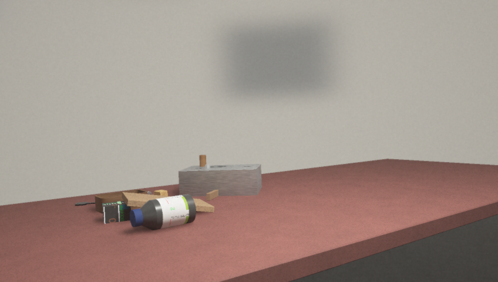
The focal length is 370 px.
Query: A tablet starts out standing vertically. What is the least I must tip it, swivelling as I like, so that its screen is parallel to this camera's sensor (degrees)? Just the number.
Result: 2
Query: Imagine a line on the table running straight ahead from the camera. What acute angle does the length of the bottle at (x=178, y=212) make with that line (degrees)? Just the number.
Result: 53
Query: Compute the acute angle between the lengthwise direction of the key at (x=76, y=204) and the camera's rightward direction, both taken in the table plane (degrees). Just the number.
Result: 9
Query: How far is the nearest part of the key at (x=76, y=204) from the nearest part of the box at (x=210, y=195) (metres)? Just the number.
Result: 0.278
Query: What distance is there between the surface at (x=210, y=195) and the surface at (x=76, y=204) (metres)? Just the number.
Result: 0.334
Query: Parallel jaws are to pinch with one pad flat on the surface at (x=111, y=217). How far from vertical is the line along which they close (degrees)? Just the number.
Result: 90
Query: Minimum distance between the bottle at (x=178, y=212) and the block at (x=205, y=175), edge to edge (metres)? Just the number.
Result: 0.247
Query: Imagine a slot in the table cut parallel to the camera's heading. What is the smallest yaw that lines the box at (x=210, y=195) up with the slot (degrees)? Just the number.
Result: 17
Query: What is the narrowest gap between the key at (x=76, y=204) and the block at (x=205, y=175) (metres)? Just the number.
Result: 0.203
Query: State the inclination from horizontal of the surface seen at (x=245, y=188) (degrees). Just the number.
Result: 90
